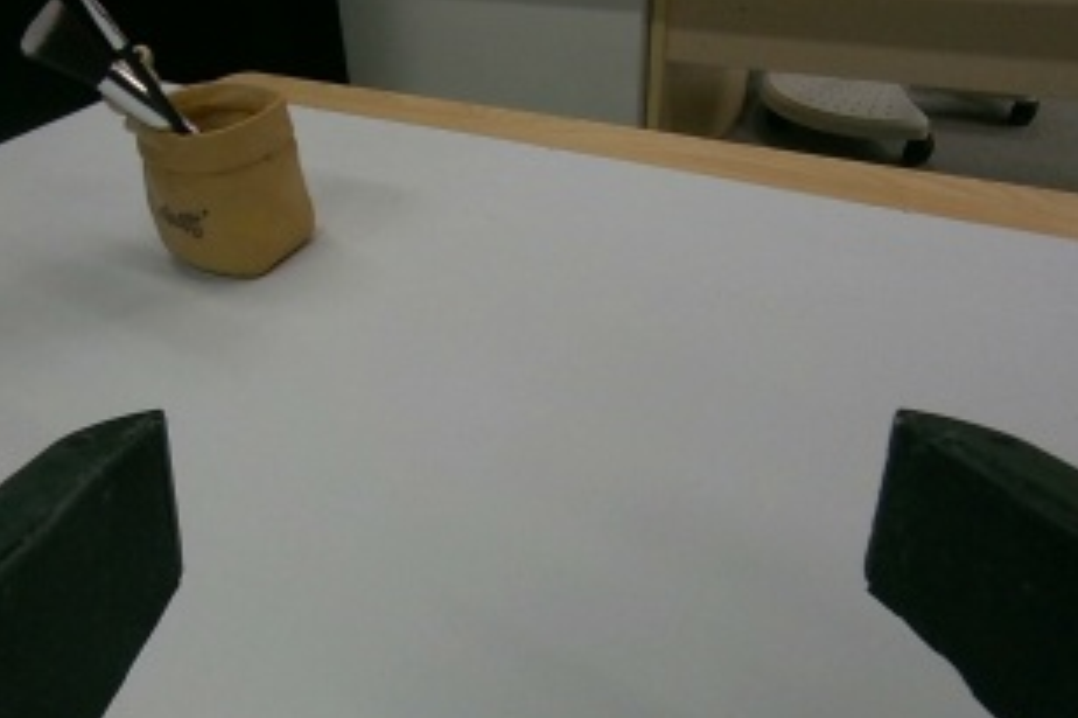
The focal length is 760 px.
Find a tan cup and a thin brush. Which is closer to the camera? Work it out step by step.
Tan cup: pixel (225, 180), depth ~ 35.7 cm
Thin brush: pixel (61, 43), depth ~ 31.0 cm
Comparison: 31.0 < 35.7
Closer: thin brush
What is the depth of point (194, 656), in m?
0.223
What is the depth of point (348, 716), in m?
0.204
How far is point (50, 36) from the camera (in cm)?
30.7
